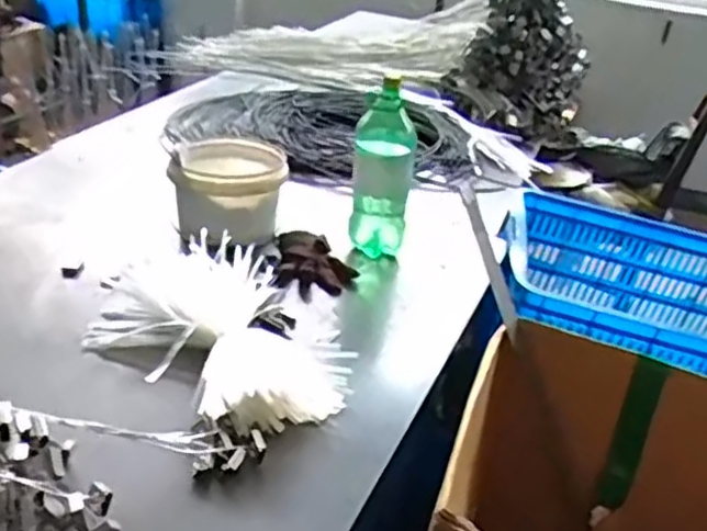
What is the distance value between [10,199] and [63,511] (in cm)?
88.2

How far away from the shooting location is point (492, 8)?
7.785 feet

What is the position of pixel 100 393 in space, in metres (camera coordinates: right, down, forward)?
(-0.340, 0.172, 0.986)

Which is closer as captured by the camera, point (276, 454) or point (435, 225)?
point (276, 454)

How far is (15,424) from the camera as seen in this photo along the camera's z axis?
0.785 meters

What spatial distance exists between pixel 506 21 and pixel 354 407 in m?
1.796

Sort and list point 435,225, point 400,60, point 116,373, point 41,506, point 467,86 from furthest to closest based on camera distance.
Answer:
point 400,60 > point 467,86 > point 435,225 > point 116,373 > point 41,506

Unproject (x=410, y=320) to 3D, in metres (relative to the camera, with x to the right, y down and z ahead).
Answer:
(0.098, 0.096, 1.266)

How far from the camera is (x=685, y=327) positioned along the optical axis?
1819 mm

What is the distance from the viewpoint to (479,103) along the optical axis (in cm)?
226.2

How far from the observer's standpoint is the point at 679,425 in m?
1.130

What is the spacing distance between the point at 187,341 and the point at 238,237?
0.355 metres

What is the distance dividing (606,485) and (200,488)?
0.731m

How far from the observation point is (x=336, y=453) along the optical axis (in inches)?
37.43

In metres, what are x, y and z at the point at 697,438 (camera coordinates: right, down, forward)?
(0.527, 0.265, 1.122)

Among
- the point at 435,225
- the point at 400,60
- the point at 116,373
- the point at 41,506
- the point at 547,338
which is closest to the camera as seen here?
the point at 41,506

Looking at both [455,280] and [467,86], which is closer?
[455,280]

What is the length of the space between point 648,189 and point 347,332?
162.2 centimetres

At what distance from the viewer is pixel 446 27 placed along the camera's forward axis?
276.6 centimetres

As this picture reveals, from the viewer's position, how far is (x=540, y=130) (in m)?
2.320

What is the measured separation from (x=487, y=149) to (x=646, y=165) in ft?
2.099

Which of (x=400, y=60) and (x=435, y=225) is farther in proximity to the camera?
(x=400, y=60)

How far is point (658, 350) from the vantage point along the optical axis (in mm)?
1241
